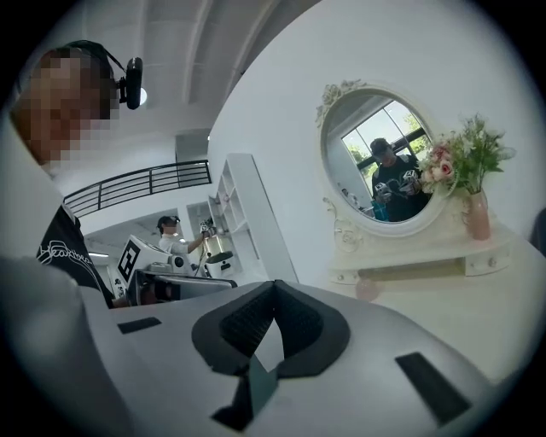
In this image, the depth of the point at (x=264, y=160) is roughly 102.2 cm.
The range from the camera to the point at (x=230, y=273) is 191.7 cm.
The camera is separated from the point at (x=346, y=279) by 48.7 cm.
